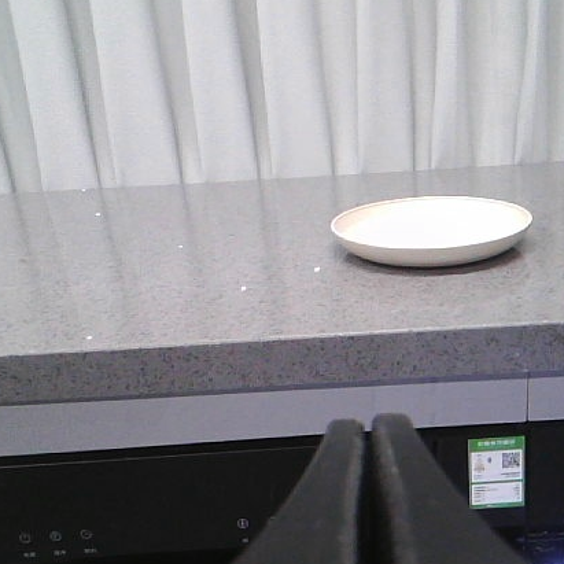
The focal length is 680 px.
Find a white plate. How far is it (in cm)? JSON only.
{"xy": [442, 231], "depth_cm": 71.0}
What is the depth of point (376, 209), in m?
0.745
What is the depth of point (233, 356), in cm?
49.7
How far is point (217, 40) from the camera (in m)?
1.021
